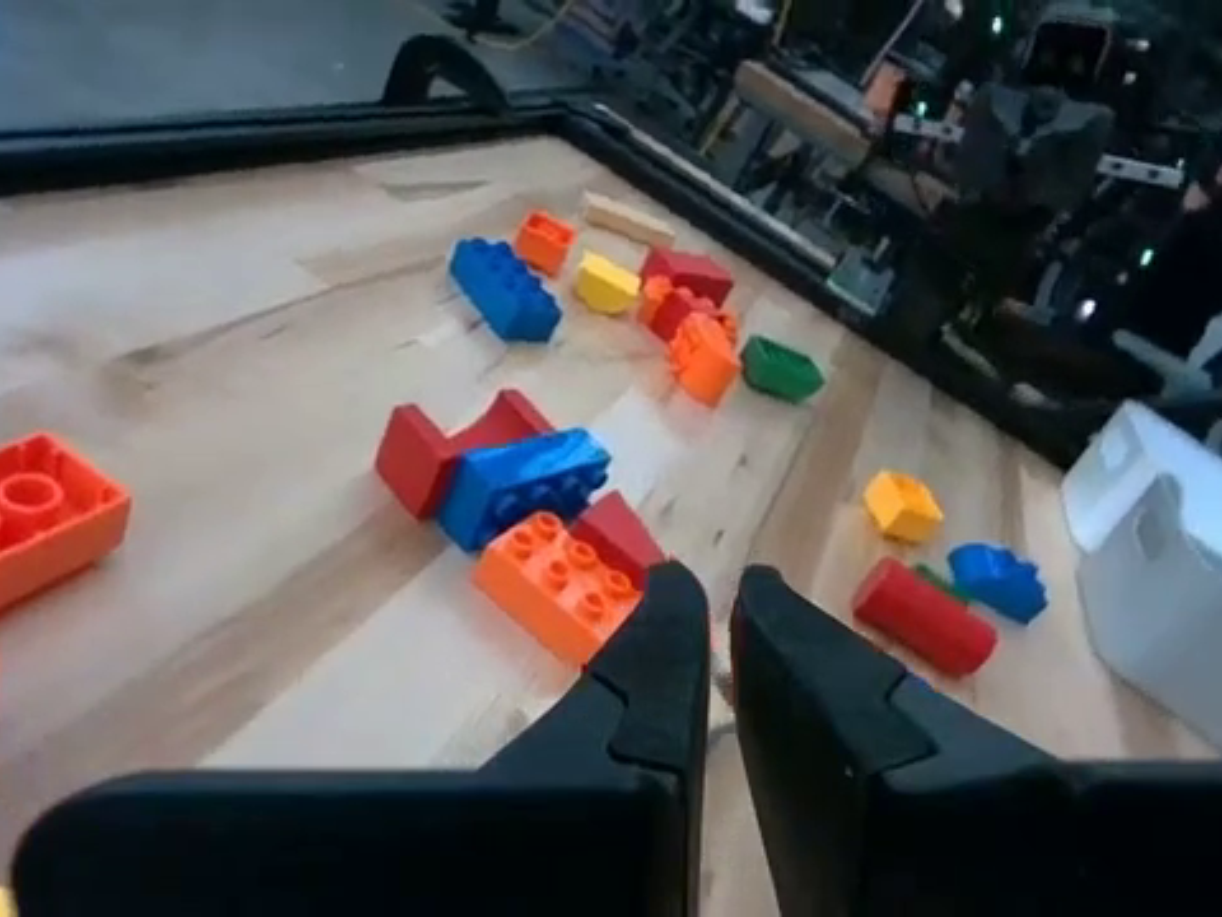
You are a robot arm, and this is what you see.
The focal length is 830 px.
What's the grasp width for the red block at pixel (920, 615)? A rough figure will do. About 1 inch
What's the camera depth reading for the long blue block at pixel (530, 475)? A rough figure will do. About 12 inches
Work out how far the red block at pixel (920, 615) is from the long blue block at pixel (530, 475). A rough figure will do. About 8 inches
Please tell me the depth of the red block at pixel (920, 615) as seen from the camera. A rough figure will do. About 15 inches
